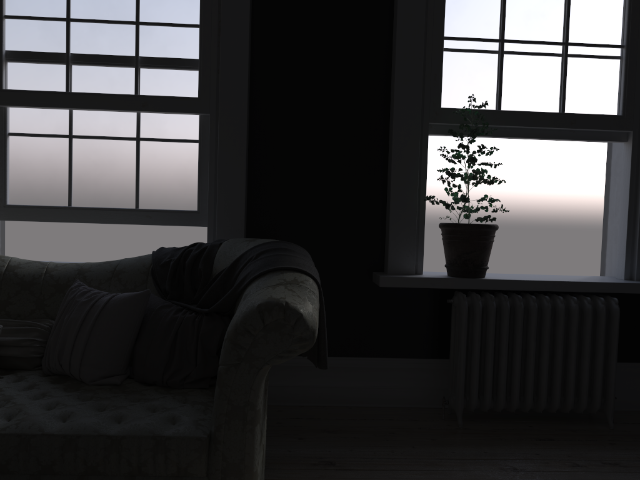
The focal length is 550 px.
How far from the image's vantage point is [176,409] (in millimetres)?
2252

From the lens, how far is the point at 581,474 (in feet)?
9.19

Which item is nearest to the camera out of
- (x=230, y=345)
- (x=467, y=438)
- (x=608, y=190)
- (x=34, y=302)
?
(x=230, y=345)

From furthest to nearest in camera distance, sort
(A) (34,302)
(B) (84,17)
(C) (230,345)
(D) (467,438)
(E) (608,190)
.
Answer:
(E) (608,190), (B) (84,17), (D) (467,438), (A) (34,302), (C) (230,345)

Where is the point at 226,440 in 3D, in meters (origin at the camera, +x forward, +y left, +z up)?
(2.05, 0.35, -0.70)

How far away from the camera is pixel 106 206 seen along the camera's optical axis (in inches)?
142

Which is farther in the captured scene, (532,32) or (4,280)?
(532,32)

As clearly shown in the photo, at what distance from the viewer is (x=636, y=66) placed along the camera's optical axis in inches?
143

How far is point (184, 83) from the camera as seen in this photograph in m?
3.53

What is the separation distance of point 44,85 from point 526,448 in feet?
11.9

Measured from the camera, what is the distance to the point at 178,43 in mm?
3516

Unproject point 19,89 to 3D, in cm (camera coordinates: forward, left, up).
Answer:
(348, 189, 102)

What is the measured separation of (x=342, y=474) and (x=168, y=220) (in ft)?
6.26

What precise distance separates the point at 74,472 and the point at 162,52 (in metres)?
2.54

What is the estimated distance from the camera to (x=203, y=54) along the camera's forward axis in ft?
11.5

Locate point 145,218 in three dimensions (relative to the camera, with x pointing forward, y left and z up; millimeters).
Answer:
(3591, 1128, 212)

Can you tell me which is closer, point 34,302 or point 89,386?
point 89,386

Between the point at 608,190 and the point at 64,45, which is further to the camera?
the point at 608,190

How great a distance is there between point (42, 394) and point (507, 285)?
8.68ft

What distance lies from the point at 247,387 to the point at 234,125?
197 cm

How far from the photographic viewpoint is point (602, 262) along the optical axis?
4.13 m

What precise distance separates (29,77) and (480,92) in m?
2.88

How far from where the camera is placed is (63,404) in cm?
228
